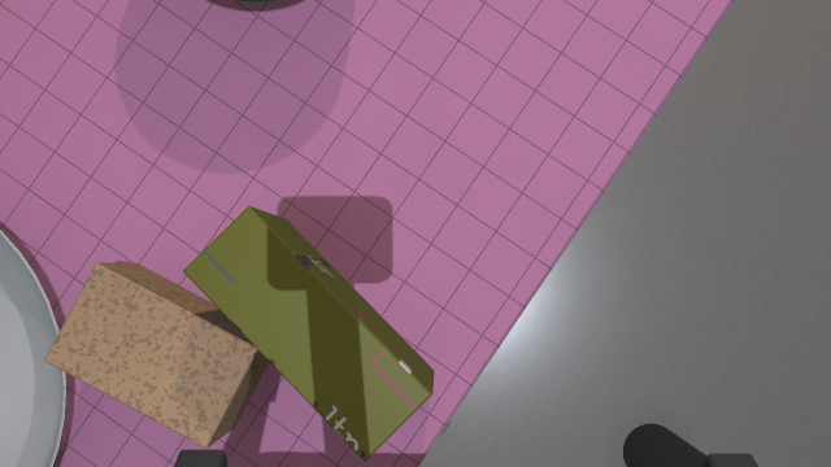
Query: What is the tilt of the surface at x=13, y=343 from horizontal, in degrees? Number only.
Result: 0
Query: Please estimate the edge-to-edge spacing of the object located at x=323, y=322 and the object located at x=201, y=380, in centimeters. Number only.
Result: 0.6
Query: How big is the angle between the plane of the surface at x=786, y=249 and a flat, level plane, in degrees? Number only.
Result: 0
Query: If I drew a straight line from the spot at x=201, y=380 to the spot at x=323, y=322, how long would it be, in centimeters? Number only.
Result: 7.2
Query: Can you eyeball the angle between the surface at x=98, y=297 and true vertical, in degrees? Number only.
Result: 90
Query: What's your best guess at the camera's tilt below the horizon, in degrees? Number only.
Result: 86
